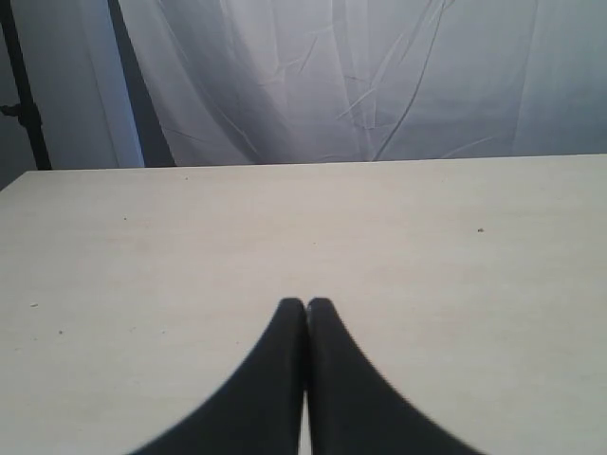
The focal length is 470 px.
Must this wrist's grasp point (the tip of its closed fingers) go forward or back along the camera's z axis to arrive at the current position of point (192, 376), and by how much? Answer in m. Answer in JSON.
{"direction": "forward", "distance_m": 0.230}

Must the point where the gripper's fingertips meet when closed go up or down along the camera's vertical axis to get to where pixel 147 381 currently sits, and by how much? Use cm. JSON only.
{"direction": "down", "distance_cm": 9.7}

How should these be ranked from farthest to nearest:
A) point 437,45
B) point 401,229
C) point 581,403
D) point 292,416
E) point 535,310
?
point 437,45 → point 401,229 → point 535,310 → point 581,403 → point 292,416

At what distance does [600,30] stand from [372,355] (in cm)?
68.4

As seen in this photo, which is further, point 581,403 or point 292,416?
point 581,403

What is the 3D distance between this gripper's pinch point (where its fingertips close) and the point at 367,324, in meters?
0.285

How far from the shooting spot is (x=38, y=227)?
55.7 cm

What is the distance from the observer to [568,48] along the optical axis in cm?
75.3

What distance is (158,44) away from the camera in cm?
85.1

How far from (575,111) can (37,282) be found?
2.727 ft

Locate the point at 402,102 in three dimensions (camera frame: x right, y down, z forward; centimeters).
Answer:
(17.3, -17.8, 80.3)

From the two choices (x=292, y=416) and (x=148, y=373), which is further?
(x=148, y=373)

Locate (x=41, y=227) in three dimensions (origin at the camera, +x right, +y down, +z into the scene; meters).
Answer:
(-0.308, 0.025, 0.557)

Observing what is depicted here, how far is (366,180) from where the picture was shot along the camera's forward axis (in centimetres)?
64.2

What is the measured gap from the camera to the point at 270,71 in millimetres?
807

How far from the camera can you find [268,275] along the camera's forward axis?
0.455 meters

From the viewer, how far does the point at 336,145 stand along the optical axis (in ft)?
2.806

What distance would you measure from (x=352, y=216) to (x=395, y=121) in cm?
32.9

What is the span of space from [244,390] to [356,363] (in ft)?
0.070

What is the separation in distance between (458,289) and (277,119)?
0.516 m

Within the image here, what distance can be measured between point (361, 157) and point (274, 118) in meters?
0.175

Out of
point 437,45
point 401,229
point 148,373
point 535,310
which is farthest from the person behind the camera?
point 437,45

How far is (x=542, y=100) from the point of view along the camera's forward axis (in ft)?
2.602

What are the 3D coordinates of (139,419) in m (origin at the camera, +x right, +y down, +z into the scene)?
(-0.110, 0.144, 0.320)

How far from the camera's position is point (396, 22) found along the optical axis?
0.742 meters

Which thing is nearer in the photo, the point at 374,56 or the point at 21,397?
the point at 21,397

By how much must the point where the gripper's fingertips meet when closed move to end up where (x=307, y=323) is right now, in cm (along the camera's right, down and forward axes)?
(0.0, -0.7, -2.0)
